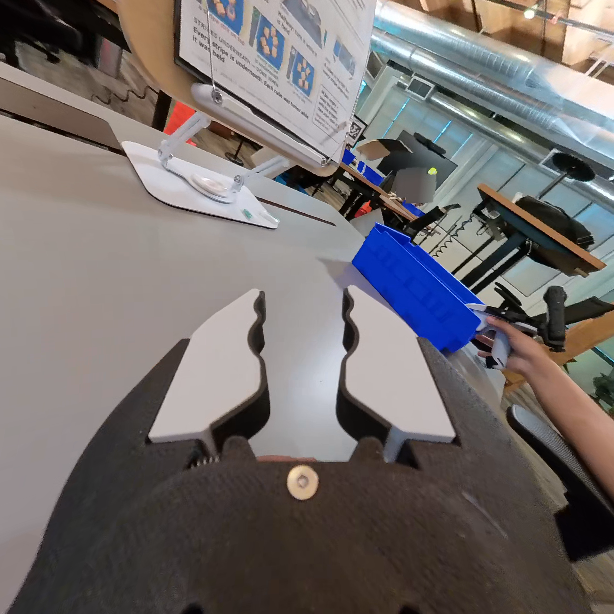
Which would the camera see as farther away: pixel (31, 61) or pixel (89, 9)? pixel (31, 61)
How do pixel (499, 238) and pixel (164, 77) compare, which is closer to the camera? pixel (164, 77)
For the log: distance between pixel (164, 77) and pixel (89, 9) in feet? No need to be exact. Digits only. 5
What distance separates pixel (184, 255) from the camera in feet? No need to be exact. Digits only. 1
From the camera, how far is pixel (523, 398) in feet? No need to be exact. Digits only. 10
